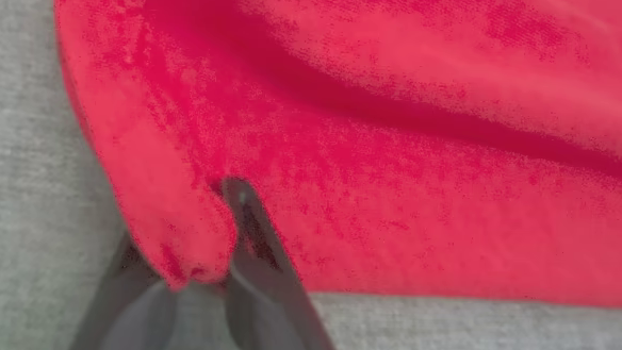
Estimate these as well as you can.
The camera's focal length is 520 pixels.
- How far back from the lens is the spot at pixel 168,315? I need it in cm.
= 7.3
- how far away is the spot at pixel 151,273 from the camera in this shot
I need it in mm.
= 75
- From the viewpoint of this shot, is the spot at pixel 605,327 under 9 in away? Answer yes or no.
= Yes
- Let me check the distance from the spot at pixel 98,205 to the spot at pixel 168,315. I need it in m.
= 0.028
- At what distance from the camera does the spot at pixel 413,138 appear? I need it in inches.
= 4.6
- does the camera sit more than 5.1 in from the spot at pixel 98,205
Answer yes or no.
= No
